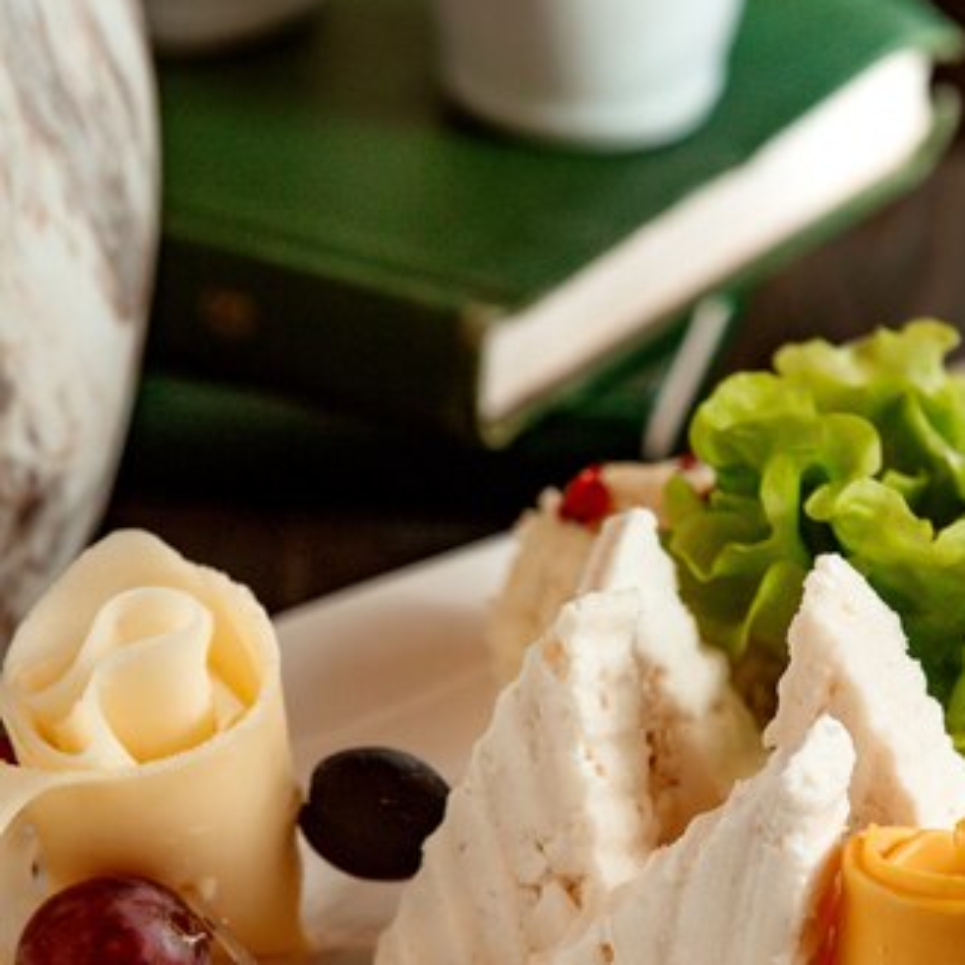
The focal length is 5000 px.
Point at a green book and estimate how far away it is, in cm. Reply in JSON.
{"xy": [497, 219], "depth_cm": 88.5}
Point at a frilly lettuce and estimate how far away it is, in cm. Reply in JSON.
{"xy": [951, 535], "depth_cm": 68.7}
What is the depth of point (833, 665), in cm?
64.7
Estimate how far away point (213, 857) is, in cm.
67.1
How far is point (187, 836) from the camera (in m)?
0.67
